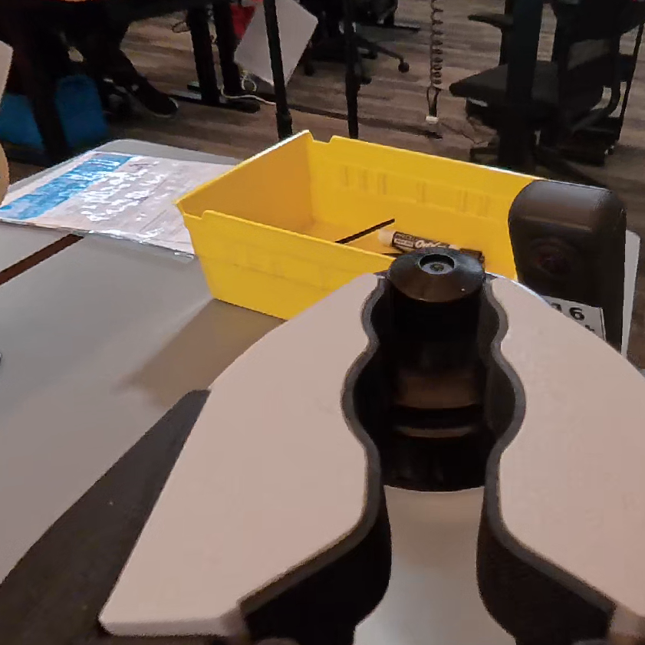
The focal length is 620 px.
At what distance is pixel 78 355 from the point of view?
560 mm

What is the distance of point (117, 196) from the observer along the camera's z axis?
2.690 ft

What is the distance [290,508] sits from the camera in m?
0.077

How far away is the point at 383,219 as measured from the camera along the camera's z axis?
0.691 metres

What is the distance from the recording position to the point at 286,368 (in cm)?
10.2

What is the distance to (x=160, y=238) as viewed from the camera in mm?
724

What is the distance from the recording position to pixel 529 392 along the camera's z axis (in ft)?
0.292

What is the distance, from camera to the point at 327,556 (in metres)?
0.071
